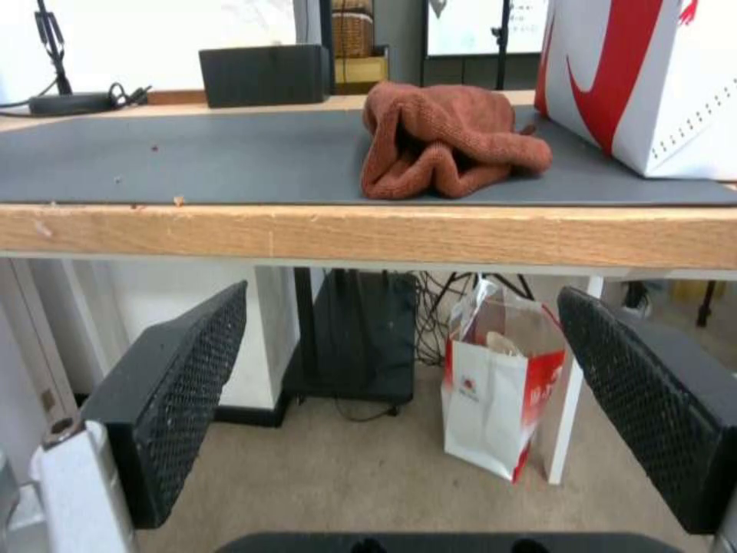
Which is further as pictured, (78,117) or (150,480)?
(78,117)

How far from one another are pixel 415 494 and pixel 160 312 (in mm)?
851

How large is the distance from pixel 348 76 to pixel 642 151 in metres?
2.264

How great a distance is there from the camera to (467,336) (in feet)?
3.679

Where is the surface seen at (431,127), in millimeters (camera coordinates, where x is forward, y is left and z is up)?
(210, -36, 66)

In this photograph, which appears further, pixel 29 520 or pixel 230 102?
pixel 230 102

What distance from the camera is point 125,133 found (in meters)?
0.504

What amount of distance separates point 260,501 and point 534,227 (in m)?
1.039

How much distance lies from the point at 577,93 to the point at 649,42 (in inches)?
3.97

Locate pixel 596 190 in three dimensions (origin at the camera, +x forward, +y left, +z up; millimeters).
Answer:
(225, -138, 43)

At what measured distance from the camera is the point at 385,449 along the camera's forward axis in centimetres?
114.0

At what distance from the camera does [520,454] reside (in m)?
1.003

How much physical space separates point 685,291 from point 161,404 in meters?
2.176

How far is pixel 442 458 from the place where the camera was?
1.107m

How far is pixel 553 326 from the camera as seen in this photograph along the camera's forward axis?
1056 mm

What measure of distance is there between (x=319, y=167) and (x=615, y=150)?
8.67 inches

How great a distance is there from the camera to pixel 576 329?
11.3 cm

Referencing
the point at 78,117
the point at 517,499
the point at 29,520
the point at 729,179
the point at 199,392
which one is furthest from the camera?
the point at 517,499

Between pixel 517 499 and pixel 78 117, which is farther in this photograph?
pixel 517 499

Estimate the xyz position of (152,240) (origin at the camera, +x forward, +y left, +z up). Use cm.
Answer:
(24.1, 14.0, 2.1)

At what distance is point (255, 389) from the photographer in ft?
3.929

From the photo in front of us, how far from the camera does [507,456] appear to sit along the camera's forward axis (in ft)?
3.345

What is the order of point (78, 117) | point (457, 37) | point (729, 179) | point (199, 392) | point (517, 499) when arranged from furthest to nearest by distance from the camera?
point (457, 37)
point (517, 499)
point (78, 117)
point (729, 179)
point (199, 392)
